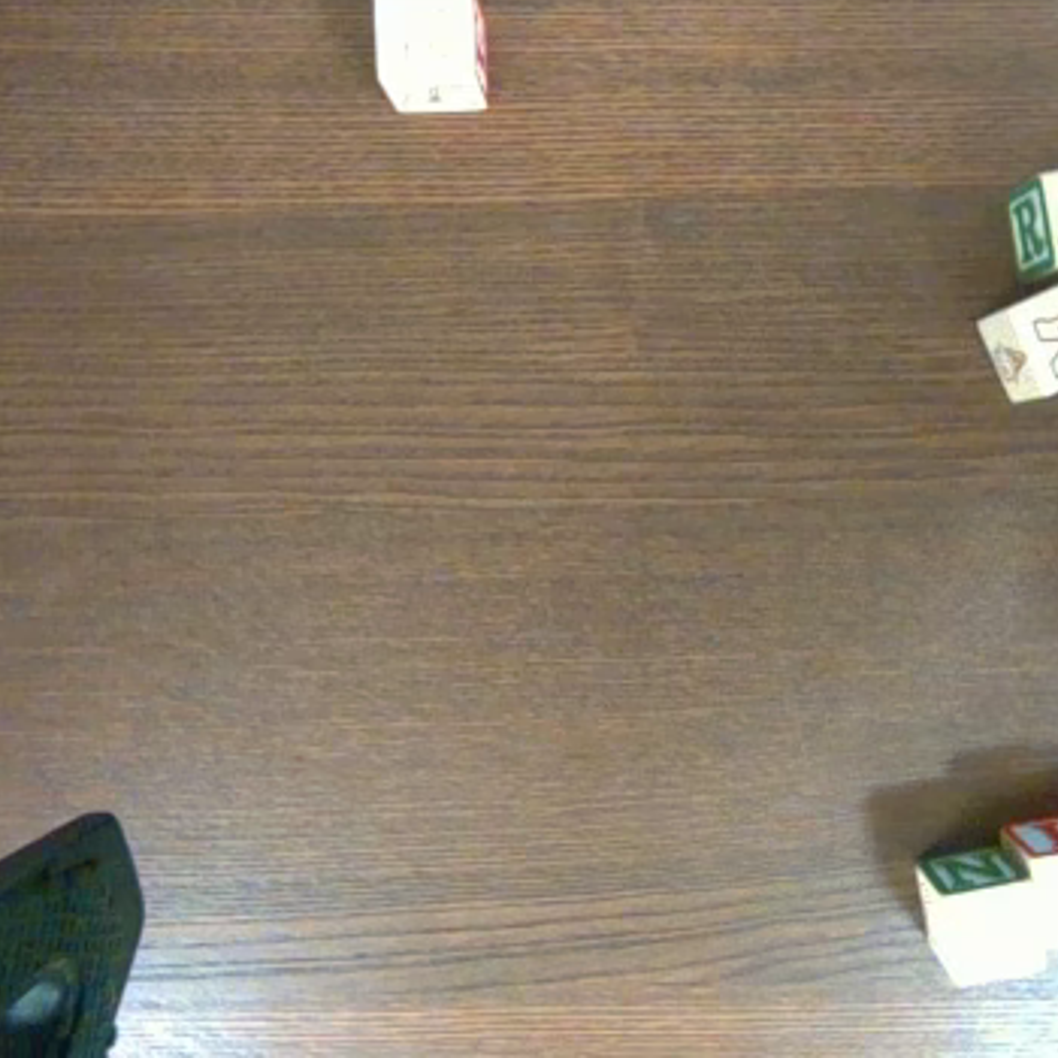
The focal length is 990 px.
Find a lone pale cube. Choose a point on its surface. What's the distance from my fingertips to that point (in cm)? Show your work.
Where the fingertips would meet: pixel (615, 863), depth ≈ 9.5 cm
Lone pale cube: pixel (430, 43), depth ≈ 30.2 cm
Ahead = object depth - fingertip depth = 30.2 - 9.5 = 20.7 cm
Right of the fingertips ≈ -5.9 cm
Down from the fingertips ≈ -18.0 cm
Distance = √(ahead² + right² + down²) = √(20.7² + (-5.9)² + (-18.0)²) = 28.1 cm
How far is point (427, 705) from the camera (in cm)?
34.0
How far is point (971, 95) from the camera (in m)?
0.33
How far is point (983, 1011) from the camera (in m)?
0.34
